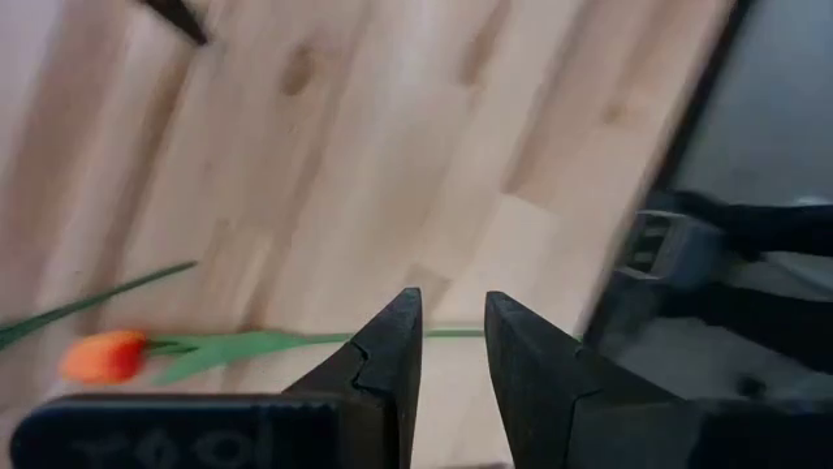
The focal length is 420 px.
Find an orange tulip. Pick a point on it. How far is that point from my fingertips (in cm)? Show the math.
Where the fingertips would meet: pixel (458, 312), depth ≈ 11.0 cm
Orange tulip: pixel (102, 360), depth ≈ 26.3 cm
Forward = object depth - fingertip depth = 26.3 - 11.0 = 15.3 cm
Right of the fingertips ≈ -21.0 cm
Down from the fingertips ≈ 5.8 cm
Straight-line distance = √(forward² + right² + down²) = √(15.3² + (-21.0)² + 5.8²) = 26.6 cm
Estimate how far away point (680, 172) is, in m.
0.30
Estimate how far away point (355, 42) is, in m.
0.28
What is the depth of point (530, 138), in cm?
29.1
